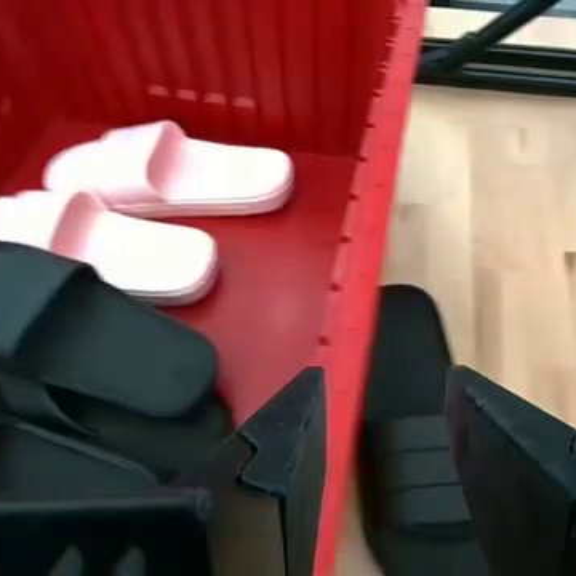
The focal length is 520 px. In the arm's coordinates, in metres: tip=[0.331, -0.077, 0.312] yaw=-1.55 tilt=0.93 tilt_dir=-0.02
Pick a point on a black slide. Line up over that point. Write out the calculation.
Black slide: at (37, 344)
Spot straight below the gripper: (328, 559)
Offset right in the picture ~ -0.208 m
Offset up in the picture ~ 0.123 m
Picture right, in the arm's axes = (cos(yaw), sin(yaw)) = (cos(-1.55), sin(-1.55)) = (0.021, -1.000)
Picture up, in the arm's axes = (-sin(yaw), cos(yaw)) = (1.000, 0.021)
Move = offset right * picture right + offset up * picture up = -0.208 * (0.021, -1.000) + 0.123 * (1.000, 0.021) = (0.119, 0.211) m
New position = tip + move = (0.331, -0.077) + (0.119, 0.211) = (0.450, 0.134) m
Distance to move = sqrt(0.119**2 + 0.211**2) = 0.242 m
Lined up to begin with (within 0.02 m)? 0.242 >= 0.02, so no
